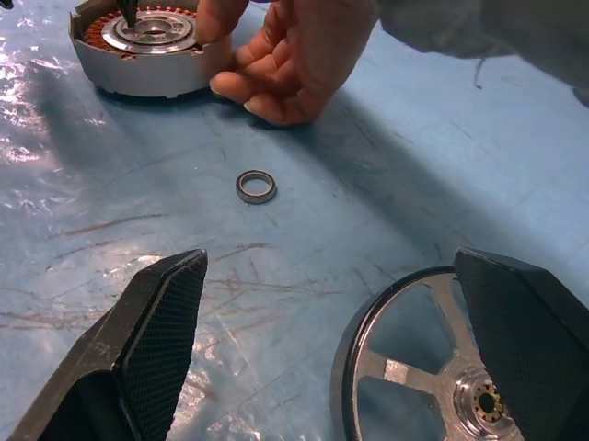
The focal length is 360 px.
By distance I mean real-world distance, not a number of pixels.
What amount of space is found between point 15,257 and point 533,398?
0.18 m

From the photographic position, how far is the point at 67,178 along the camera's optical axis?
0.18 metres

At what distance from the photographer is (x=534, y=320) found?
69 mm

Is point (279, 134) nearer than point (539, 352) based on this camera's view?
No

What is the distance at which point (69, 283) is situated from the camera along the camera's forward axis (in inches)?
5.78

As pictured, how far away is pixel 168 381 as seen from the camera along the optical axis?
7.3 centimetres

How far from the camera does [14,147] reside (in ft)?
0.62

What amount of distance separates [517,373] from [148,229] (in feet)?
0.49

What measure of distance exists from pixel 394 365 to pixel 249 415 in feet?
0.18

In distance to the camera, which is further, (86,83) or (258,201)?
(86,83)

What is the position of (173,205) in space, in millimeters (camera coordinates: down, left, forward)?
(-8, 57, 178)

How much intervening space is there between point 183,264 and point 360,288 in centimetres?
9.6

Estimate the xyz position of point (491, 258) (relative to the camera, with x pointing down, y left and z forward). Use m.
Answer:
(0.009, -0.048, 0.086)

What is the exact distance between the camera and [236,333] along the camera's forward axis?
0.14 m

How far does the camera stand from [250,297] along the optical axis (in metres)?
0.15

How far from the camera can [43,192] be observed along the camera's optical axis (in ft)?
0.57
